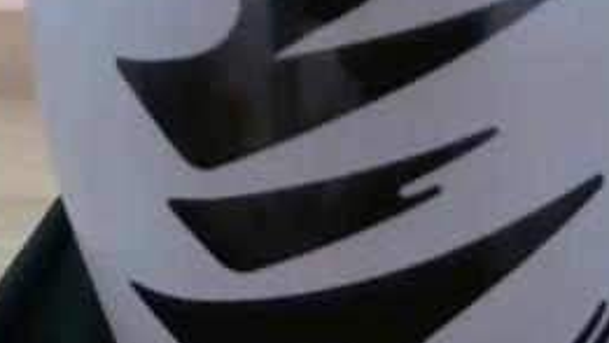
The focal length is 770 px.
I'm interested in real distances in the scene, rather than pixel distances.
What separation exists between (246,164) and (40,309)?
4.1cm

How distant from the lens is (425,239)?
6.5 cm

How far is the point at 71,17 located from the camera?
0.066 metres

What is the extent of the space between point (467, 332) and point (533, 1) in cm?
3.0

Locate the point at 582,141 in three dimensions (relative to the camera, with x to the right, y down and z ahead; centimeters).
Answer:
(2.3, -0.3, 6.3)

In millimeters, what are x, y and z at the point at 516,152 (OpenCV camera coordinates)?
(17, -2, 62)

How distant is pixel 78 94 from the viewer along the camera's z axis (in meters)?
0.069

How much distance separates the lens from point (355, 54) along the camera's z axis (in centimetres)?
5.9

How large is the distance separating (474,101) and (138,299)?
0.127 ft

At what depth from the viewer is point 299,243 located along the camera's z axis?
0.066 meters

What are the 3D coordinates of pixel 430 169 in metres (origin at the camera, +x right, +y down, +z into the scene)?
(0.010, 0.000, 0.062)

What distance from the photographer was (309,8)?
58mm

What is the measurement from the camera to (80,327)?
8.5cm

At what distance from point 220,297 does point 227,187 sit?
1.2 centimetres

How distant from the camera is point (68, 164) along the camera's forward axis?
0.075 m

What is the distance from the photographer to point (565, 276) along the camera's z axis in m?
0.069

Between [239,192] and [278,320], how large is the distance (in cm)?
1.3
